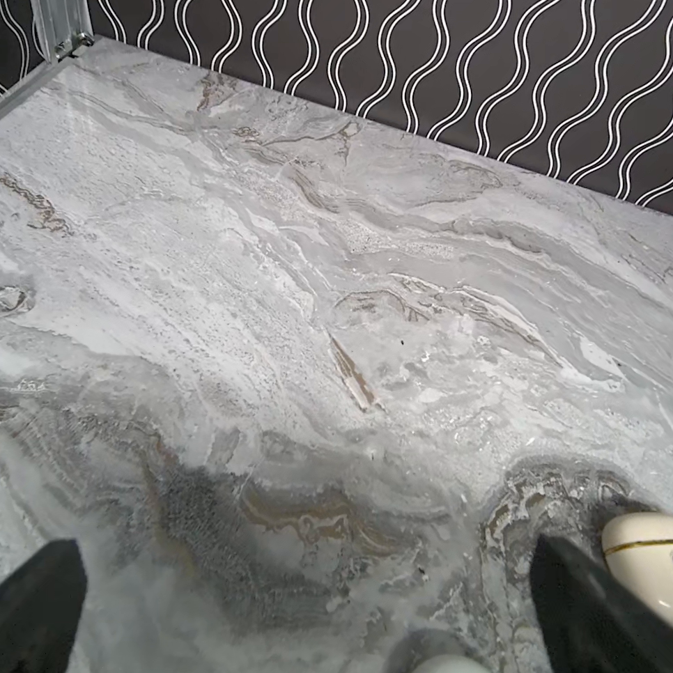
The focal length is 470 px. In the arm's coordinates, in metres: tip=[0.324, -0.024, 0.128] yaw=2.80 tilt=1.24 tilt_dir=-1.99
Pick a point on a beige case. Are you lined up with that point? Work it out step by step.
Beige case: at (645, 540)
Spot straight below the gripper: (240, 670)
Gap right in the image ≈ 0.187 m
Gap up in the image ≈ 0.046 m
Image right, in the arm's axes = (cos(yaw), sin(yaw)) = (cos(2.80), sin(2.80)) = (-0.942, 0.335)
Image up, in the arm's axes = (-sin(yaw), cos(yaw)) = (-0.335, -0.942)
Move = gap right × image right + gap up × image up = 0.187 × (-0.942, 0.335) + 0.046 × (-0.335, -0.942) = (-0.192, 0.019) m
New position = tip + move = (0.324, -0.024) + (-0.192, 0.019) = (0.132, -0.005) m
Length of the move = √((-0.192)² + 0.019²) = 0.193 m
Lined up (within 0.02 m)? 0.193 ≥ 0.02, so no
